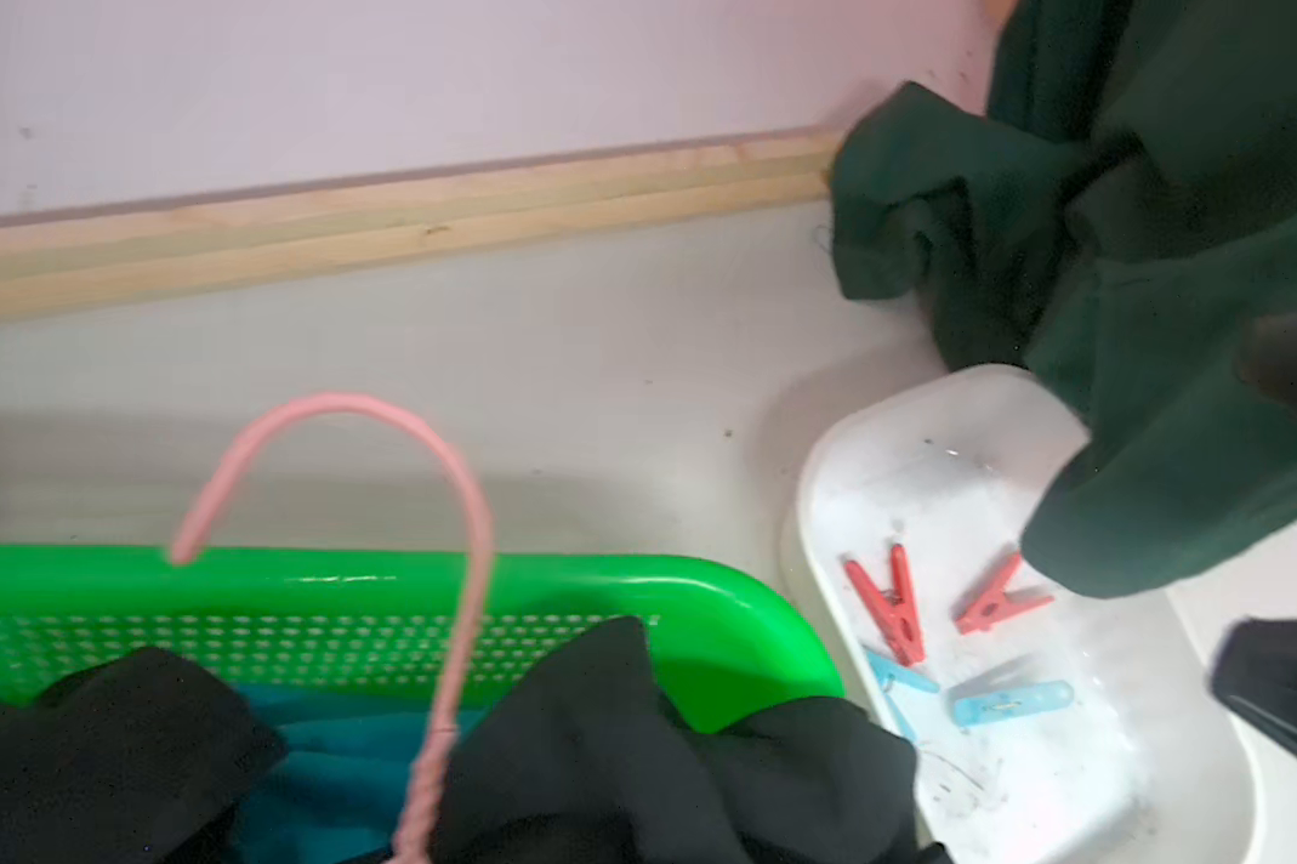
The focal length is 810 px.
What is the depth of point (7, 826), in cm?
20.5
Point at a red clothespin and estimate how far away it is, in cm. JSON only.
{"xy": [888, 607], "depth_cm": 40.3}
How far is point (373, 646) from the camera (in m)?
0.281
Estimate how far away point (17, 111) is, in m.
0.353
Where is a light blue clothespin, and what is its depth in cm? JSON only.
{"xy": [1034, 698], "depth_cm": 39.9}
